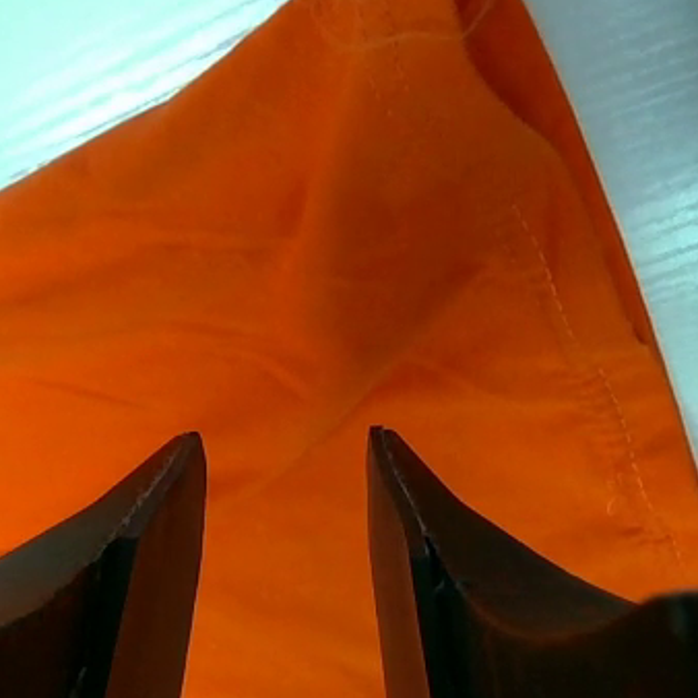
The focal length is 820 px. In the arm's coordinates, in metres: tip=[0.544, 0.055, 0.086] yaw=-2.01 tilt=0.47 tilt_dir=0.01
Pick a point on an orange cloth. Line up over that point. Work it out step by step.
Orange cloth: pixel (354, 234)
Where the gripper would land: (337, 331)
Error right in the image ≈ 0.004 m
Error up in the image ≈ 0.025 m
Image right, in the arm's axes = (cos(yaw), sin(yaw)) = (cos(-2.01), sin(-2.01)) = (-0.425, -0.905)
Image up, in the arm's axes = (-sin(yaw), cos(yaw)) = (0.905, -0.425)
Move = error right × image right + error up × image up = 0.004 × (-0.425, -0.905) + 0.025 × (0.905, -0.425) = (0.021, -0.014) m
Goal = tip + move = (0.544, 0.055) + (0.021, -0.014) = (0.565, 0.041) m
Length of the move = √(0.021² + (-0.014)²) = 0.025 m
Lined up to begin with (within 0.02 m)? 0.025 ≥ 0.02, so no
